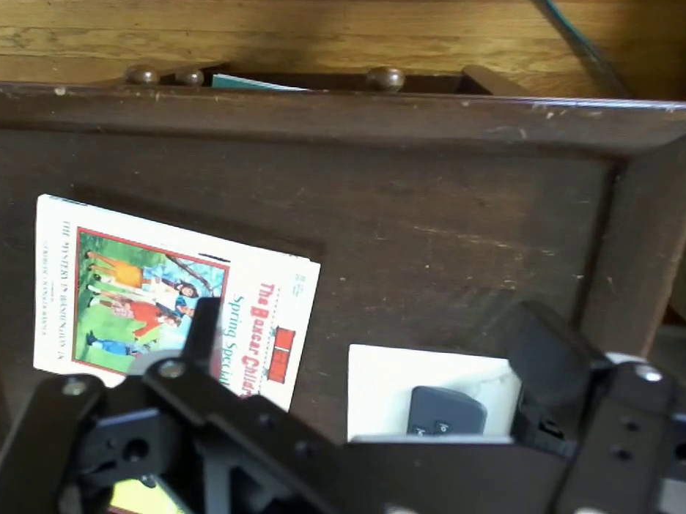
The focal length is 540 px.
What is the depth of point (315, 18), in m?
1.008
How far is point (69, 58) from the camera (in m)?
1.116
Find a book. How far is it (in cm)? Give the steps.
Location: (128, 269)
Edges: (36, 280), (302, 345)
Size in pixels = √((302 - 36)² + (345 - 280)²) = 274 px
Actual size ≈ 20.8 cm
Distance = focal length · actual size / size in pixels = 540 · 20.8 / 274 = 41.0 cm
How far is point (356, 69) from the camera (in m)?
1.030
